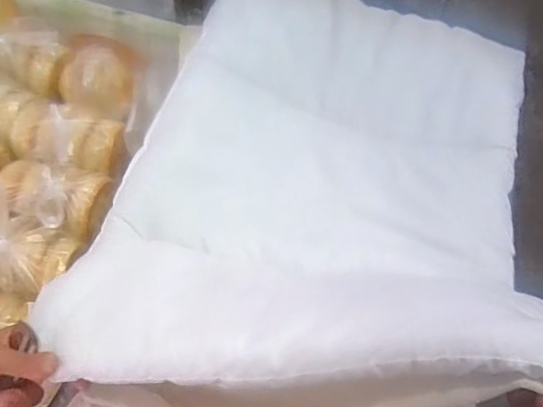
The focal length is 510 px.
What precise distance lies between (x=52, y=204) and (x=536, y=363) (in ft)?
1.922

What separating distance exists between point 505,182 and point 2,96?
2.421 ft

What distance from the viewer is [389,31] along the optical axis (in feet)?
2.559

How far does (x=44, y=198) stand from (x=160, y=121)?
185 mm

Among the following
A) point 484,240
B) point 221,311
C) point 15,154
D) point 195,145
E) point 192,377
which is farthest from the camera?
point 15,154

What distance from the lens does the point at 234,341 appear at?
40.0 cm

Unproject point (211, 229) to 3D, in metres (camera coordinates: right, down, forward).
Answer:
(-0.074, 0.034, 0.624)

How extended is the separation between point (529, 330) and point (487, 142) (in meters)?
0.419

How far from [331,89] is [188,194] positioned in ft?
0.946

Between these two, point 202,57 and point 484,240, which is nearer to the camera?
point 484,240

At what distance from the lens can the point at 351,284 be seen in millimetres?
468

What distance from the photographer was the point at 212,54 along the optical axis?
2.552 feet

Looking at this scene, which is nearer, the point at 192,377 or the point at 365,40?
the point at 192,377

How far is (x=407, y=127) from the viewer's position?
75.6cm

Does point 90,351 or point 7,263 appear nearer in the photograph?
point 90,351

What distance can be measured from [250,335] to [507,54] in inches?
23.80

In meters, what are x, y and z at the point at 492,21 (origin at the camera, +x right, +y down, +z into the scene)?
(0.872, -0.715, 2.086)

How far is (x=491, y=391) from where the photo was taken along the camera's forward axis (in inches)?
13.63

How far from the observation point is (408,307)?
0.401m

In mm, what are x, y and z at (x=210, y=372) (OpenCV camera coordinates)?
(-48, 133, 395)

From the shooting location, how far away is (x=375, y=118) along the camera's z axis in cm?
77.1

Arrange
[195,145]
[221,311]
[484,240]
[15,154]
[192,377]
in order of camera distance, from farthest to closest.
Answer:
1. [15,154]
2. [195,145]
3. [484,240]
4. [221,311]
5. [192,377]

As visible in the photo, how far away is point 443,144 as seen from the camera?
72.6 cm
